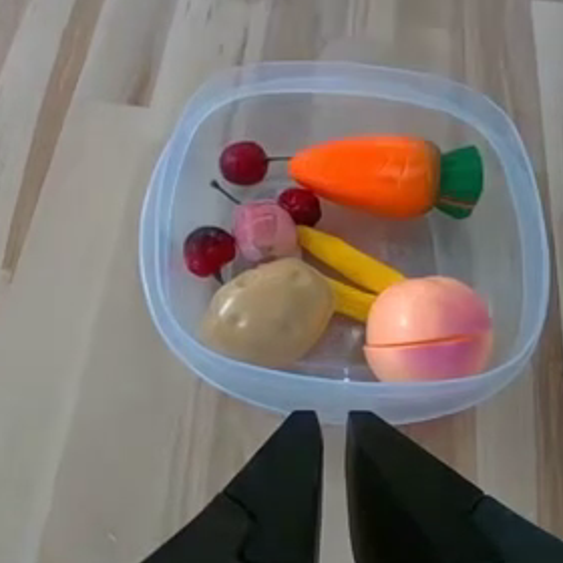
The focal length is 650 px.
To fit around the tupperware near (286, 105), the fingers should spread 209 mm.
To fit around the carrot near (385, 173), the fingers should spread 38 mm.
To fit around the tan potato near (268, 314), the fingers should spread 46 mm.
